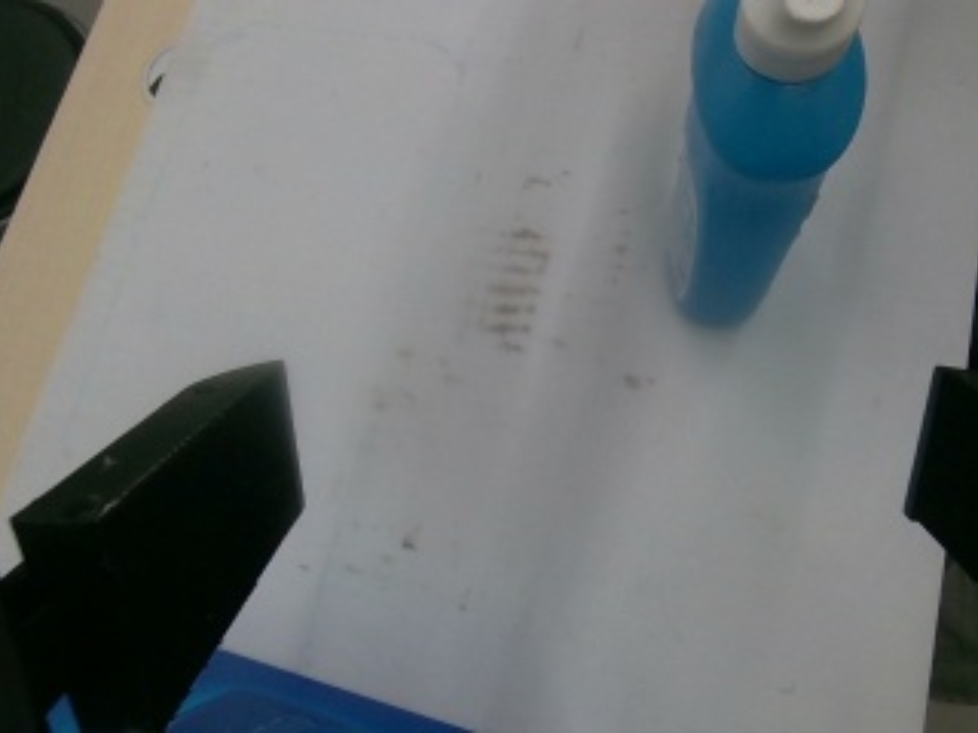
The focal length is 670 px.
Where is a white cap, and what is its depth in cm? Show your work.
Location: (793, 35)
Edges: (735, 41), (851, 41)
Size in pixels = 851 - 735 = 116 px
Physical size ≈ 3.0 cm
Depth = focal length · physical size / size in pixels = 670 · 3.0 / 116 = 17.3 cm
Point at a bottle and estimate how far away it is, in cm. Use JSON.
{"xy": [780, 77], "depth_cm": 18.7}
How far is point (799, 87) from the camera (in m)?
0.19
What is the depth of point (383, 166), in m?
0.40
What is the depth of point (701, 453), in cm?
34.0
